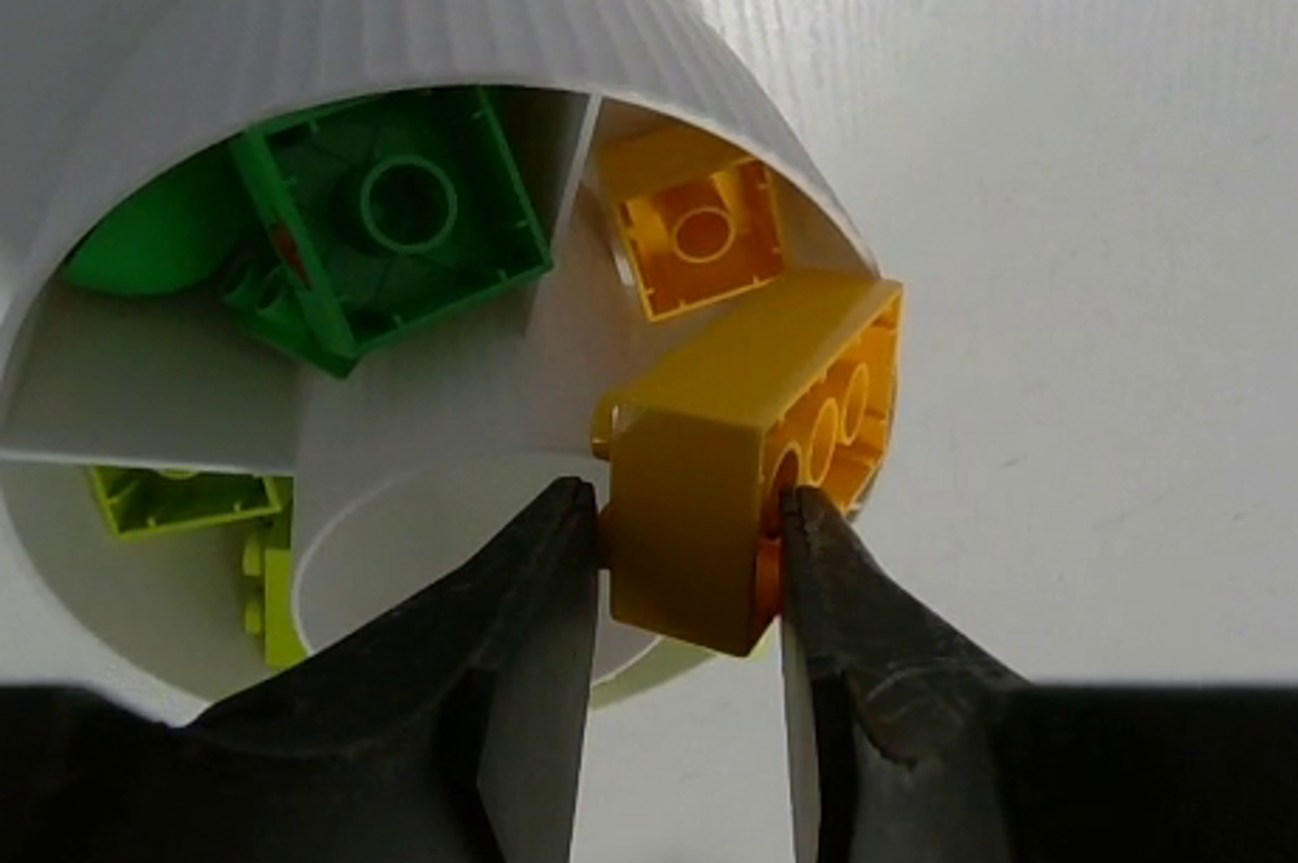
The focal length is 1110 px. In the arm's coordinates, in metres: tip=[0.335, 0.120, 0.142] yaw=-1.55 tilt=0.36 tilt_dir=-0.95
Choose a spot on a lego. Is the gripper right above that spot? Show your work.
Lego: at (780, 396)
Where the gripper would land: (689, 510)
Offset right in the picture ≈ 0.011 m
Offset up in the picture ≈ 0.019 m
Picture right, in the arm's axes = (cos(yaw), sin(yaw)) = (cos(-1.55), sin(-1.55)) = (0.021, -1.000)
Picture up, in the arm's axes = (-sin(yaw), cos(yaw)) = (1.000, 0.021)
Move = offset right × picture right + offset up × picture up = 0.011 × (0.021, -1.000) + 0.019 × (1.000, 0.021) = (0.019, -0.011) m
Target = tip + move = (0.335, 0.120) + (0.019, -0.011) = (0.354, 0.109) m
Distance to move = √(0.019² + (-0.011)²) = 0.022 m
Lined up (within 0.02 m)? 0.022 ≥ 0.02, so no
